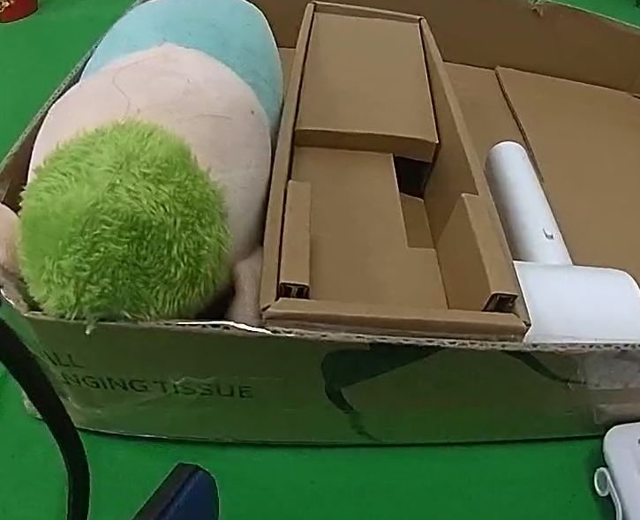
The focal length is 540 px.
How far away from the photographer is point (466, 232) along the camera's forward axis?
0.194 m

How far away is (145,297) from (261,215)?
0.056 meters

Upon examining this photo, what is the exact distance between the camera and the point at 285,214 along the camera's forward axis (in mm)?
187

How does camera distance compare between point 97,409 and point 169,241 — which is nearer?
point 169,241

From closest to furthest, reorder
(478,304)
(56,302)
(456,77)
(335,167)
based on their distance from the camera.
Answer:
1. (56,302)
2. (478,304)
3. (335,167)
4. (456,77)

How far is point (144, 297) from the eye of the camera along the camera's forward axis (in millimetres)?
146

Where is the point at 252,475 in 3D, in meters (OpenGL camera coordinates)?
(-0.028, -0.080, -0.194)

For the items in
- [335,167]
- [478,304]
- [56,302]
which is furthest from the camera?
[335,167]

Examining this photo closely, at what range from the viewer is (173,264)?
0.482ft

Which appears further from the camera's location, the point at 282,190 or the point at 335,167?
the point at 335,167

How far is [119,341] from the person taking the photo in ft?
0.496

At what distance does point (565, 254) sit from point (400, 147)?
0.313ft

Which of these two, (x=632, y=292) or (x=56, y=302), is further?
(x=632, y=292)

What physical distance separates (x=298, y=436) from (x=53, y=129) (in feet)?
0.467

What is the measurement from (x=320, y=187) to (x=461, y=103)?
20.4 centimetres

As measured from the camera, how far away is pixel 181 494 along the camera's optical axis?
0.094m

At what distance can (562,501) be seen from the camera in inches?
7.34

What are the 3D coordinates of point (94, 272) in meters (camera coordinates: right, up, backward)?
(-0.061, -0.002, -0.138)

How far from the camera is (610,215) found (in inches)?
12.19

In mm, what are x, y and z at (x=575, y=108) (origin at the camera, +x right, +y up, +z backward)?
(208, 133, -410)

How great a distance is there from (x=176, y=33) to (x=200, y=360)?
13.4 centimetres

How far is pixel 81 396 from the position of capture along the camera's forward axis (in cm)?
17.7

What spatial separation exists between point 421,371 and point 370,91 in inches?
6.91
